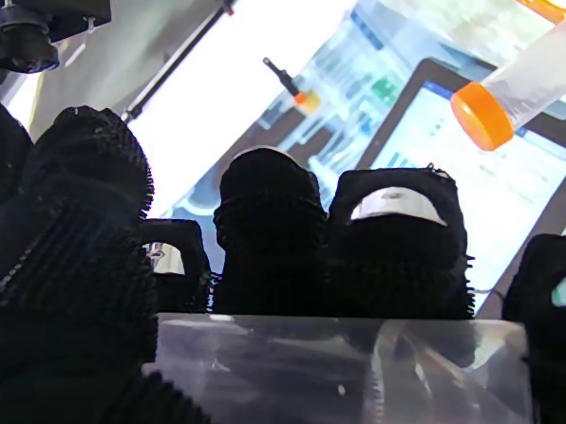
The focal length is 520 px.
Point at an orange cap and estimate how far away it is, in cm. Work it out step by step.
Location: (480, 114)
Edge pixels: (461, 89), (502, 144)
Size in the image = sqrt((502 - 461)^2 + (144 - 89)^2) = 69 px
Actual size ≈ 3.3 cm
Distance from the camera = focal length * actual size / size in the image = 520 * 3.3 / 69 = 24.9 cm
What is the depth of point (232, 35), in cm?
134.5
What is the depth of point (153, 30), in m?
1.737
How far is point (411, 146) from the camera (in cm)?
88.5
